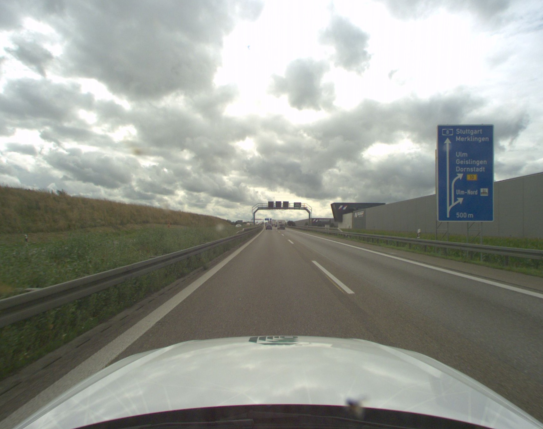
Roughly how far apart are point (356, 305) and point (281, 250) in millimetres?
12892

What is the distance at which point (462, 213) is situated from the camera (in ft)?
59.1

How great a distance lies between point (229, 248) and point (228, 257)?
440 centimetres

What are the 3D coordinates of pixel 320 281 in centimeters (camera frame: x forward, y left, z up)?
(812, -133, -180)

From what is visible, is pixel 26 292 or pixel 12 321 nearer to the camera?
pixel 12 321

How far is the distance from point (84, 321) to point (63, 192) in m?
46.9

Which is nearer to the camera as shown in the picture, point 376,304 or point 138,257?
point 376,304

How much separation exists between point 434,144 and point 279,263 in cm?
1322

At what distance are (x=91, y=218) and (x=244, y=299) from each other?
42.5m

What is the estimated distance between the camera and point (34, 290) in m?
3.68

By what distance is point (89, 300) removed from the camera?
15.1ft

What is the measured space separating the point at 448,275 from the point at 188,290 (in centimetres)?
734

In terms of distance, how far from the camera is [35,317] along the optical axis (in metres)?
3.57

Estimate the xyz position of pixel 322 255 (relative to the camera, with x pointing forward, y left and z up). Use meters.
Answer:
(15.04, -2.56, -2.04)

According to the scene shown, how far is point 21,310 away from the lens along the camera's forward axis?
3.33 meters

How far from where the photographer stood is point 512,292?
6.63m

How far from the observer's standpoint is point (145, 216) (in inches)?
2401

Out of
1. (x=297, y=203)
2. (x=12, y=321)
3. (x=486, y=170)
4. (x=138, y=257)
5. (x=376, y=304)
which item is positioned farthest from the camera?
(x=297, y=203)

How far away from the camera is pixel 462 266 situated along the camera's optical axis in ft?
35.5

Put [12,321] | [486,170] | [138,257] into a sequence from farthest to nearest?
1. [486,170]
2. [138,257]
3. [12,321]

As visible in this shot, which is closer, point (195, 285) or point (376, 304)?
point (376, 304)

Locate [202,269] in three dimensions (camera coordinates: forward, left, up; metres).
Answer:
(10.95, 2.54, -2.00)

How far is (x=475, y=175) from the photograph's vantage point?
59.3 feet
